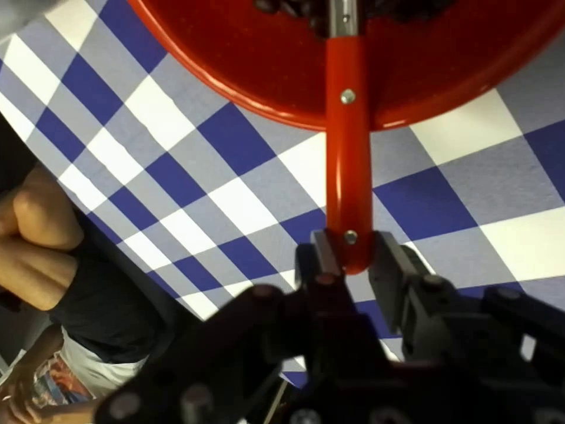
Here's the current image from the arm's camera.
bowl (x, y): x=259, y=88
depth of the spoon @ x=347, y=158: 0.16 m
